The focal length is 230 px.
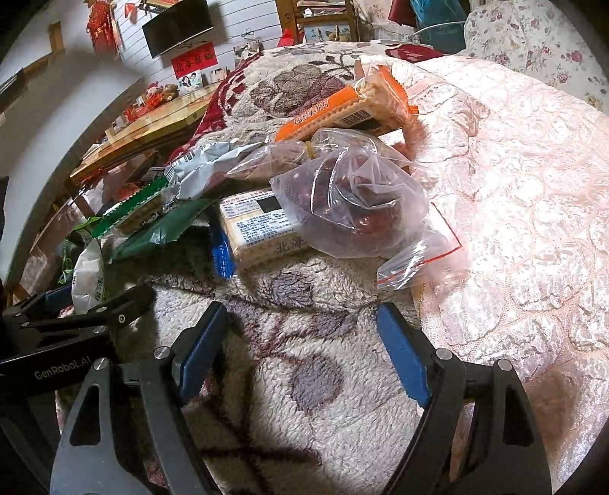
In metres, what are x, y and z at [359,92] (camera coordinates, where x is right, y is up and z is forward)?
(0.036, 0.097, 0.119)

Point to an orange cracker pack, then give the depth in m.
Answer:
[342, 109], 0.131 m

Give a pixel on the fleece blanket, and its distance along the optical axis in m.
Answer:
(305, 366), 0.097 m

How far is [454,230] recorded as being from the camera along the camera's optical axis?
0.343 feet

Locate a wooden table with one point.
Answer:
(152, 125)

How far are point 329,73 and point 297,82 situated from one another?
5.8 centimetres

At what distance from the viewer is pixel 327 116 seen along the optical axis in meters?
0.139

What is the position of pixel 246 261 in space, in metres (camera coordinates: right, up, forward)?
(-0.027, -0.006, 0.114)

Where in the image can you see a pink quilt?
[513,190]

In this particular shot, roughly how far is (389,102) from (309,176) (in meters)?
0.079

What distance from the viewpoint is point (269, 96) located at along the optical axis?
0.347 m

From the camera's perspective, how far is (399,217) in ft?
0.271

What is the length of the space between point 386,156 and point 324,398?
131 mm

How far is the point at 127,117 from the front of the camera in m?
1.093

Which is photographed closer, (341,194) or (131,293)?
(341,194)

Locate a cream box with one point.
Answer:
[262,229]

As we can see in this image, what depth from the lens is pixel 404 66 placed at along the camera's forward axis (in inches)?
5.67

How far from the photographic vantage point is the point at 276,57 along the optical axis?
0.375 metres

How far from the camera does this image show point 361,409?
0.081 meters

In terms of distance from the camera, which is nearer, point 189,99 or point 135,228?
point 135,228

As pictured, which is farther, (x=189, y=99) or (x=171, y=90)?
(x=171, y=90)

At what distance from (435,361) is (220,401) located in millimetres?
92
